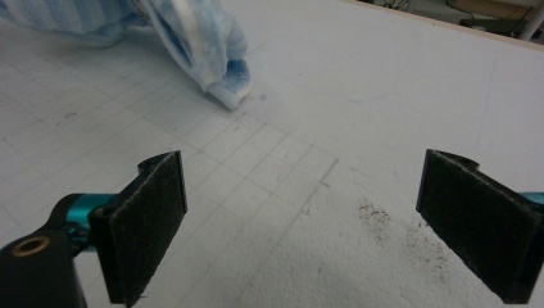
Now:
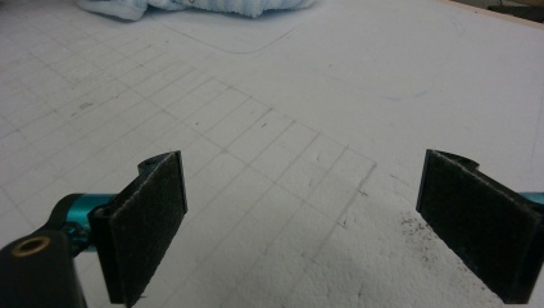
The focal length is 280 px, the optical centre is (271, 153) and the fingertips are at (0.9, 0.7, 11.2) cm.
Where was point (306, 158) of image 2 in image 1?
[274, 156]
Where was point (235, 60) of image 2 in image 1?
[212, 71]
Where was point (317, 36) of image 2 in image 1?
[288, 48]
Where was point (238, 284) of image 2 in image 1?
[209, 266]
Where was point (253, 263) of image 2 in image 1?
[224, 248]
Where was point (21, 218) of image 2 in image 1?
[7, 219]
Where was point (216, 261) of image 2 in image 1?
[190, 247]
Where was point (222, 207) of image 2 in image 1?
[197, 200]
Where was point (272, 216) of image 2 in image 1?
[242, 207]
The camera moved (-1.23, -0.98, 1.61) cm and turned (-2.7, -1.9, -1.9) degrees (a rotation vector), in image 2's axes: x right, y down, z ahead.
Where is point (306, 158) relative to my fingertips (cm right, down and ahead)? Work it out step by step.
In image 1: (274, 156)
Lens distortion: small
Without the rotation = (274, 156) rotated by (2.7, 1.9, 1.9) degrees = (283, 143)
Parallax in x = 283 - 306 = -23 px
Pixels from centre = 283 - 271 = 12 px
Depth = (focal length * move right - pixels from centre * move ahead) / parallax = (280 * (-1.23) - 12 * 1.61) / (-23) = (-344.4 - 19.32) / (-23) = -363.72 / (-23) = 15.8 cm
Right of the camera = (x - centre x) * depth / focal length = (306 - 271) * 15.8 / 280 = 2.0 cm
Down from the camera = (y - centre y) * depth / focal length = (158 - 153) * 15.8 / 280 = 0.3 cm
From the fingertips = (right, down, depth) - fingertips = (2.0, 0.3, 15.8) - (0.9, 0.7, 11.2) = (1.1, -0.4, 4.6) cm
Would the fingertips close on that exact spot? no
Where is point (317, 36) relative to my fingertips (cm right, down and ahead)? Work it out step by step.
In image 1: (288, 48)
Lens distortion: small, but there's too little parallax to triangulate reliably
Estimated depth: about 26.1 cm
Right of the camera = (x - centre x) * depth / focal length = (317 - 271) * 26.1 / 280 = 4.3 cm
Down from the camera = (y - centre y) * depth / focal length = (36 - 153) * 26.1 / 280 = -10.9 cm
From the fingertips = (right, down, depth) - fingertips = (4.3, -10.9, 26.1) - (0.9, 0.7, 11.2) = (3.4, -11.6, 14.9) cm
Would the fingertips close on that exact spot? no
